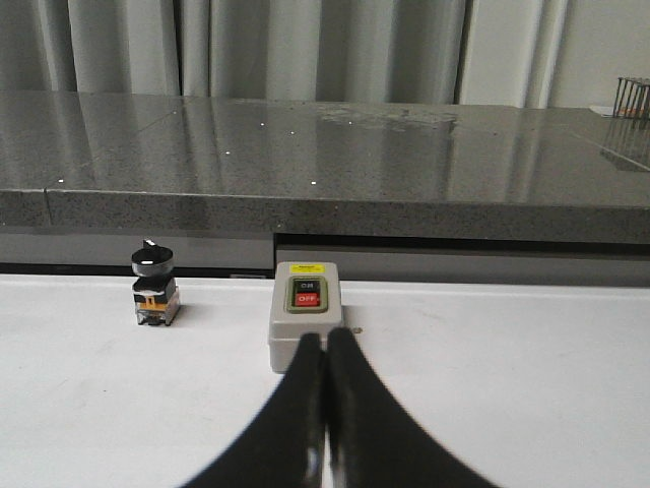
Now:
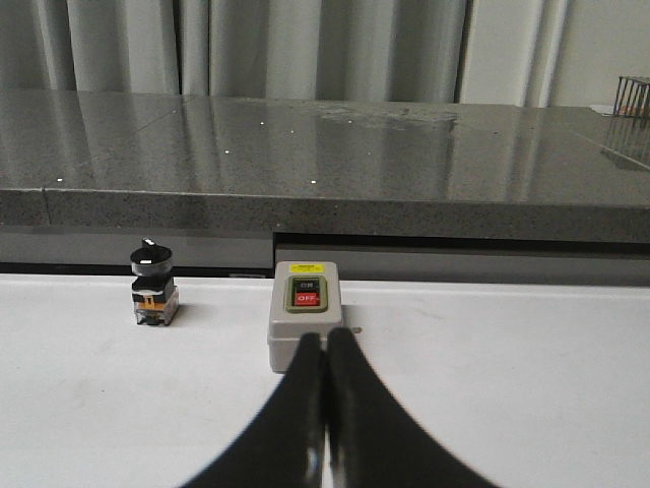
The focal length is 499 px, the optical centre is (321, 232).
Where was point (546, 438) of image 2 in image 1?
[546, 438]
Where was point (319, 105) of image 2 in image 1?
[319, 106]
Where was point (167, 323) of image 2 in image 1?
[168, 324]
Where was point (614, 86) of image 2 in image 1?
[614, 87]
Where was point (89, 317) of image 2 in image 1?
[91, 318]
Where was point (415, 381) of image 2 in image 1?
[415, 381]
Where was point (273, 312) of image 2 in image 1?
[274, 313]
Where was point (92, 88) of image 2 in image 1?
[93, 90]
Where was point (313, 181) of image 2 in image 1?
[313, 182]
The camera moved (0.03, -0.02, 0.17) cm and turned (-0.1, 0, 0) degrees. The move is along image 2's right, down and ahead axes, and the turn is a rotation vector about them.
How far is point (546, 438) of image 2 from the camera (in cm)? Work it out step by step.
In image 1: (546, 438)
Lens distortion: small
Corrected for the turn = (546, 438) rotated by (0.1, 0, 0) degrees = (546, 437)
Shift in y = 437 - 438 = -1 px, too small to triangulate
Depth by eye ≈ 34.6 cm
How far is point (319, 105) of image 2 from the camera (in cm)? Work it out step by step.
In image 1: (319, 106)
Lens distortion: small
Corrected for the turn = (319, 106) rotated by (0.1, 0, 0) degrees = (319, 105)
Shift in x = 319 - 319 = 0 px, too small to triangulate
Depth by eye ≈ 102.6 cm
